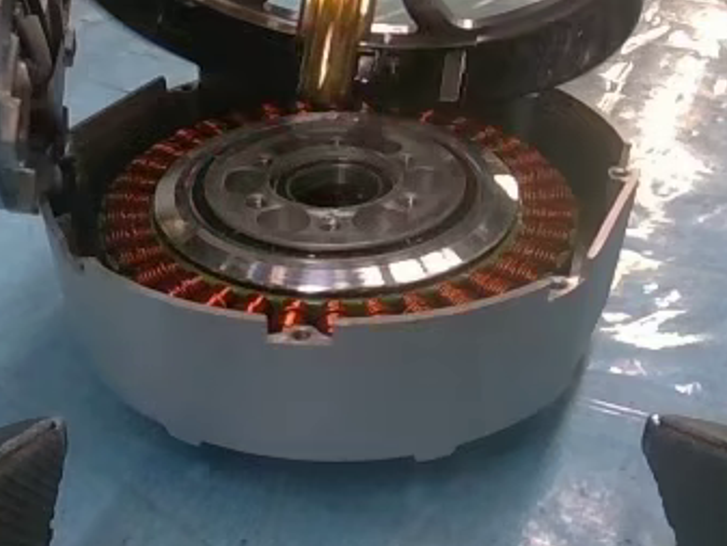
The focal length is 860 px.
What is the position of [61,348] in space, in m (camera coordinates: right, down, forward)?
(-0.055, 0.014, 0.151)

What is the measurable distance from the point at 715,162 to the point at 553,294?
11.8cm

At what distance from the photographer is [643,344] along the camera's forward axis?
0.16m

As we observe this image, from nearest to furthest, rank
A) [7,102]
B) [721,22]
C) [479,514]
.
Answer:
[7,102] < [479,514] < [721,22]

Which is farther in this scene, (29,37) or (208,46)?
(208,46)

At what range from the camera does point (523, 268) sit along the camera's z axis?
122 mm

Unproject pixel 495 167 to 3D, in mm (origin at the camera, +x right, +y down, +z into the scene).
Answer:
(20, -16, 139)

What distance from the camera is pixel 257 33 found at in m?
0.15

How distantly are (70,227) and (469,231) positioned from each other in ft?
0.20

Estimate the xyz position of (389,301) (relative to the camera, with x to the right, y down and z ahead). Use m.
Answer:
(0.003, 0.004, 0.117)

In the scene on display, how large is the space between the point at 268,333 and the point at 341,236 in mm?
22

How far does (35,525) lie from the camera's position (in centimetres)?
8.8

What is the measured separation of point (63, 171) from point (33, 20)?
2.7cm

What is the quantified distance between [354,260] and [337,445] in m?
0.03

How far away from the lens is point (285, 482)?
0.418 feet

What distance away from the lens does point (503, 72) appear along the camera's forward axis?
15.2cm

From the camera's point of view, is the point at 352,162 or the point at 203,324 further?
the point at 352,162

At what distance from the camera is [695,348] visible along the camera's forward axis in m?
0.16

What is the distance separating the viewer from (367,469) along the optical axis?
0.428 ft

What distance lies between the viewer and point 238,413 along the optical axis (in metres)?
0.11

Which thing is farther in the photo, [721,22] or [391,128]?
[721,22]

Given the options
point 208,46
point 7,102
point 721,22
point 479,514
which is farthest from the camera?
point 721,22

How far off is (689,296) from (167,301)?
108mm
